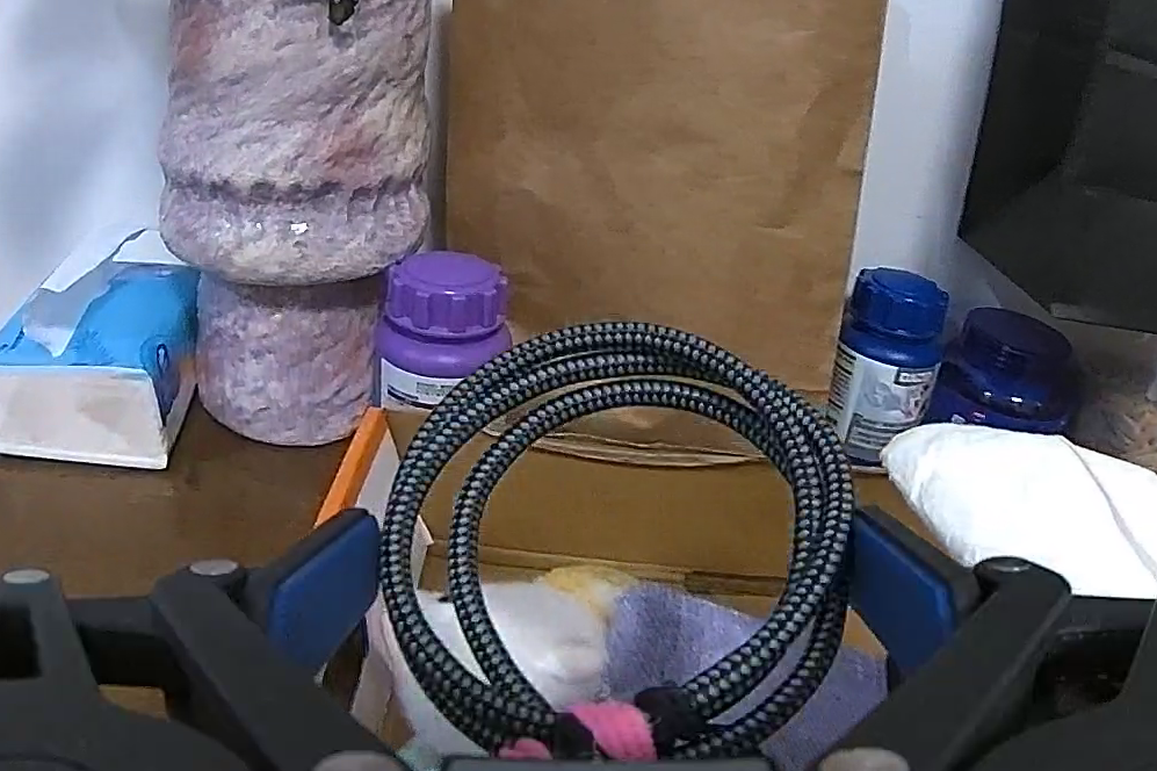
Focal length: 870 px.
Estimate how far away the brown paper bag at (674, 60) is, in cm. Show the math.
Physical size ~ 20.0 cm
Opposite edges: (450, 27), (872, 90)
Size in pixels = sqrt((872 - 450)**2 + (90 - 27)**2) = 427 px
Depth = focal length * physical size / size in pixels = 870 * 20.0 / 427 = 40.7 cm
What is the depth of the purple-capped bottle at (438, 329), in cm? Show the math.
Physical size ~ 5.7 cm
Opposite edges: (378, 333), (506, 325)
Size in pixels = sqrt((506 - 378)**2 + (333 - 325)**2) = 128 px
Depth = focal length * physical size / size in pixels = 870 * 5.7 / 128 = 38.7 cm
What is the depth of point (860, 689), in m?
0.24
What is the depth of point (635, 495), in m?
0.34
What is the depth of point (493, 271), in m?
0.38
